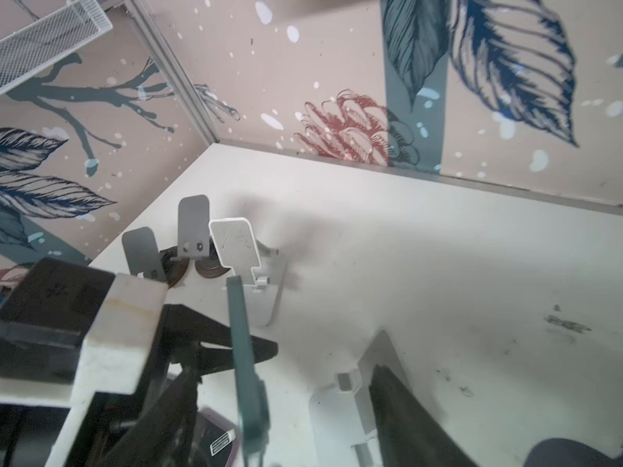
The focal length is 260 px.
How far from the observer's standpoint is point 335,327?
332 mm

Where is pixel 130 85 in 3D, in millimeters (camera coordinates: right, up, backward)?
(-442, 336, -593)

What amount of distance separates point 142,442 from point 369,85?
0.467 metres

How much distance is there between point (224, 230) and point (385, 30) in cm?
32.7

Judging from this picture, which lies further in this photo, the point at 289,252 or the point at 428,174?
the point at 428,174

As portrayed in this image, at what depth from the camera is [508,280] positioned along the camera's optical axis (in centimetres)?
31.3

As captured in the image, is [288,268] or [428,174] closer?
[288,268]

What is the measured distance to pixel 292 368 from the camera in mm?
315

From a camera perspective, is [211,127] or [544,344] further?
[211,127]

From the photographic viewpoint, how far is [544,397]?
250mm

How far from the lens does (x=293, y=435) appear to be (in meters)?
0.276

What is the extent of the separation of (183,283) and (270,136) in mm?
389

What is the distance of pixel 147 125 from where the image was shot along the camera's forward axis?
64.7 cm

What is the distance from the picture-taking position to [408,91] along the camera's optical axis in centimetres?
39.8

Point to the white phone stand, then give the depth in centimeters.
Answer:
[342,404], 28.2 centimeters

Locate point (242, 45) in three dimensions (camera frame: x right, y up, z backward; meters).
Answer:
(-0.137, 0.343, -0.497)

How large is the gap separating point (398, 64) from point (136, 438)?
1.467 feet

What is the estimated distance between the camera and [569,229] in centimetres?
32.9
